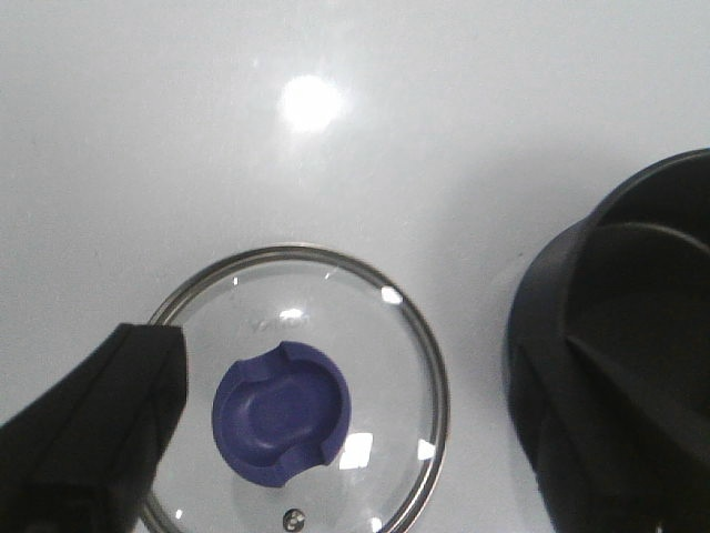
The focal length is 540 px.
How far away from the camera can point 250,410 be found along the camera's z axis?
24.8 centimetres

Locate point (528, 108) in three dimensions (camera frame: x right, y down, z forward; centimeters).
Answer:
(10.8, -8.4, 34.3)

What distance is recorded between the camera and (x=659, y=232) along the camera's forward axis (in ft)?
1.046

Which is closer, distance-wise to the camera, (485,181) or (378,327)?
(378,327)

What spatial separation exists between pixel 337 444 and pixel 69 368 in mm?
158

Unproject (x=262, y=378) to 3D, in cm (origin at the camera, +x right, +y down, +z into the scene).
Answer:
(-4.3, 6.2, 25.0)

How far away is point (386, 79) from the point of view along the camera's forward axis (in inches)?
13.53

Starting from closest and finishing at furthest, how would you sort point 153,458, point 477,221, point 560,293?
1. point 153,458
2. point 560,293
3. point 477,221

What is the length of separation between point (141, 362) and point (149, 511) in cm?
22.5

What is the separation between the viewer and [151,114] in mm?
331

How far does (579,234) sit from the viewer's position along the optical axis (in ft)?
0.764

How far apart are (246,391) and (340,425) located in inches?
1.78

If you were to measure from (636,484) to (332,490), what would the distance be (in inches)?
9.48

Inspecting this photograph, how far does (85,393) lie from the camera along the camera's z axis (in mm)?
84

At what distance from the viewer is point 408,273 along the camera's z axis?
1.039 ft

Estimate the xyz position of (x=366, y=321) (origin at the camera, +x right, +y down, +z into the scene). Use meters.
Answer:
(0.006, 0.045, 0.308)

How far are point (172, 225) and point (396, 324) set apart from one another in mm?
141

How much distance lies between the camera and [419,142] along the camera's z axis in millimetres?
335

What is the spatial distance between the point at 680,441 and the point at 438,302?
24.1 cm

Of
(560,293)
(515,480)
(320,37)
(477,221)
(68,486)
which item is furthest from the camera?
(320,37)

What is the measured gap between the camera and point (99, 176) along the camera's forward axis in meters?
0.321

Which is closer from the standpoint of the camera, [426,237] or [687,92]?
[426,237]

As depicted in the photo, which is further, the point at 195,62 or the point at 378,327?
the point at 195,62
